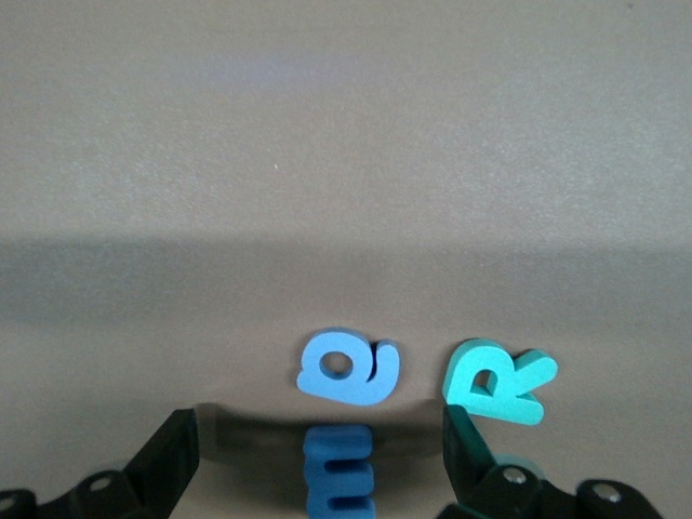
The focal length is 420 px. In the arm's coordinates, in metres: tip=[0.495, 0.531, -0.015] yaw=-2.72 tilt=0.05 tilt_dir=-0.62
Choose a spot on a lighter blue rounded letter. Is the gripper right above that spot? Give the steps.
Lighter blue rounded letter: at (349, 368)
Where the gripper would land: (320, 413)
Gap right in the picture ≈ 0.012 m
Gap up in the picture ≈ 0.024 m
Picture right, in the arm's axes = (cos(yaw), sin(yaw)) = (cos(-2.72), sin(-2.72)) = (-0.912, -0.409)
Picture up, in the arm's axes = (-sin(yaw), cos(yaw)) = (0.409, -0.912)
Move = gap right · picture right + gap up · picture up = 0.012 · (-0.912, -0.409) + 0.024 · (0.409, -0.912) = (-0.001, -0.027) m
New position = tip + move = (0.495, 0.531) + (-0.001, -0.027) = (0.494, 0.504) m
Length of the move = √((-0.001)² + (-0.027)²) = 0.027 m
Lined up (within 0.02 m)? 0.027 ≥ 0.02, so no
